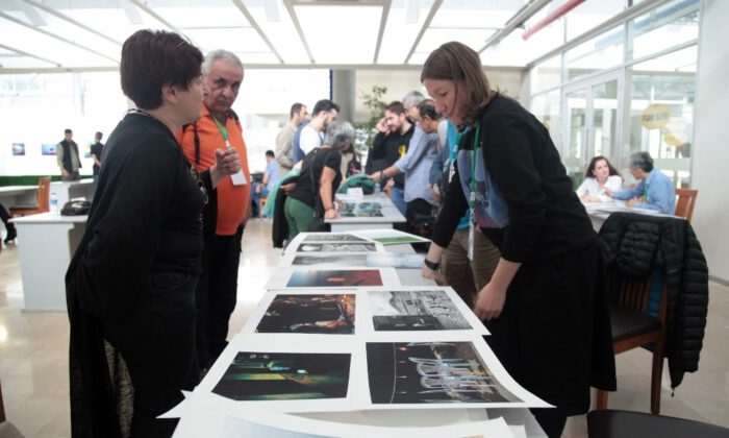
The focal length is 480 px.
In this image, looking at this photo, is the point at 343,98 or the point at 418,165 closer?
the point at 418,165

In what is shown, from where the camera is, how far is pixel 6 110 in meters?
10.6

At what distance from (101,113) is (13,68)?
176 cm

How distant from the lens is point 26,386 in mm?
2311

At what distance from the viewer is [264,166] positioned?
11094mm

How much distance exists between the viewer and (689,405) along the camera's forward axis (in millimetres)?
2105

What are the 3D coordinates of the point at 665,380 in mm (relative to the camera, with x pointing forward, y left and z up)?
(2359, -1481, -790)

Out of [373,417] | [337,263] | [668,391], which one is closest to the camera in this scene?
[373,417]

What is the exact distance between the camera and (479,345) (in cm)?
81

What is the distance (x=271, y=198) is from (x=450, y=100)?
2.42m

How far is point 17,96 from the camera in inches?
416

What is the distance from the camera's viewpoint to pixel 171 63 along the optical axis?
41.7 inches

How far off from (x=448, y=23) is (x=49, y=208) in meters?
6.78

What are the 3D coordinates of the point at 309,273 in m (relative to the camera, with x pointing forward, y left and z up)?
(1.35, 0.15, -0.15)

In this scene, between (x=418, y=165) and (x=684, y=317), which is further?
(x=418, y=165)

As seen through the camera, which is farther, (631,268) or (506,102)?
(631,268)

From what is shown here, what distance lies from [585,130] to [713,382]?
6090 mm

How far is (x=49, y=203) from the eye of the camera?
25.0 ft

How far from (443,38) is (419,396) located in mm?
8255

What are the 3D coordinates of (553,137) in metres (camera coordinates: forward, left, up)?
(8.92, -3.51, 1.52)

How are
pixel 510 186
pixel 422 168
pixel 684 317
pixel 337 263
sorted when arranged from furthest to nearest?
pixel 422 168 > pixel 684 317 > pixel 337 263 > pixel 510 186

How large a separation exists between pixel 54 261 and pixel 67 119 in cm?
876

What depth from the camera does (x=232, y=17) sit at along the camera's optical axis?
682 cm
